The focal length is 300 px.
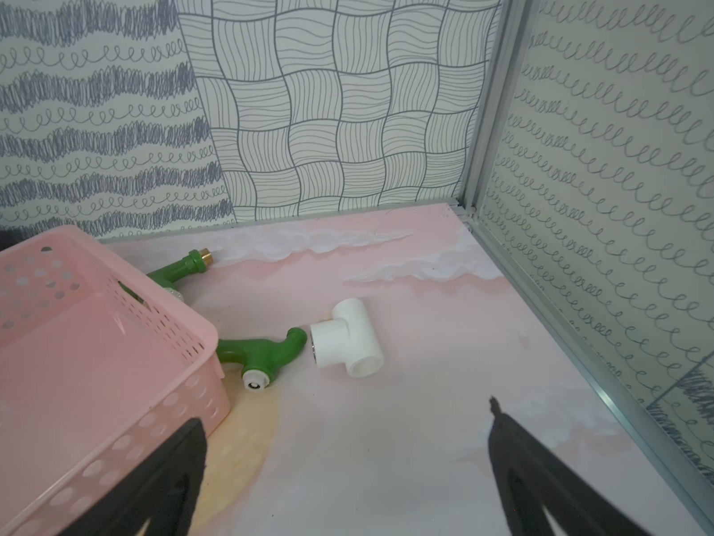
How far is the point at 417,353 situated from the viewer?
30.1 centimetres

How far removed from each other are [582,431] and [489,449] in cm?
21.7

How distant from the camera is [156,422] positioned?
0.603 ft

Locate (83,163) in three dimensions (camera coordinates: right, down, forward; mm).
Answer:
(-384, -137, 402)

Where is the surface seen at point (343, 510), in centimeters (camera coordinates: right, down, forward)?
(-1.0, 15.6, 20.9)

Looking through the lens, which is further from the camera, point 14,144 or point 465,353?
point 14,144

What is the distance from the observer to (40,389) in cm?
26.7

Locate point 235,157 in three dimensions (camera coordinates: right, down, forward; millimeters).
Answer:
(-186, -158, 449)

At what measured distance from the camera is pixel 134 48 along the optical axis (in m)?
0.351

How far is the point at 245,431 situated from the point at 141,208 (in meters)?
0.388

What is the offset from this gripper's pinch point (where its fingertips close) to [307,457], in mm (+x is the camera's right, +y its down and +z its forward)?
(-35, 86, 136)

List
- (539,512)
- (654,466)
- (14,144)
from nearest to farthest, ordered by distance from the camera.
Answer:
(539,512) < (654,466) < (14,144)

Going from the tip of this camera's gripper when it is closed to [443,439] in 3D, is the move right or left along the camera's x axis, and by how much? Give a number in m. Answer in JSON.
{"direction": "right", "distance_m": 0.072}

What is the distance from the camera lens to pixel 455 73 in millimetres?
441

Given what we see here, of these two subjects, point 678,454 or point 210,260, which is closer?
point 678,454

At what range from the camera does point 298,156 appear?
471 millimetres

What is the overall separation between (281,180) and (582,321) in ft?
1.465

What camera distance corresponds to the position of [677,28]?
0.243 metres

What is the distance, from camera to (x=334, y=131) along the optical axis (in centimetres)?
46.3

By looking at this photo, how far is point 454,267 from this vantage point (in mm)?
394

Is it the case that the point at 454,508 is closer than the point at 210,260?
Yes

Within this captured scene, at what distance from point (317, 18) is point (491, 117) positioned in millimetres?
278

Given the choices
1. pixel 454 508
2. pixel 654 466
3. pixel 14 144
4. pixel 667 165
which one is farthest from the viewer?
pixel 14 144

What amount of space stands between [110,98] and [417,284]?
0.451 metres

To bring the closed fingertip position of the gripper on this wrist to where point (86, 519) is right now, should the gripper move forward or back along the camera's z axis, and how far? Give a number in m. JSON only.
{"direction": "back", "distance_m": 0.038}

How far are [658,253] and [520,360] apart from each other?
0.144m

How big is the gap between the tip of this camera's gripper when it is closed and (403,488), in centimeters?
16.2
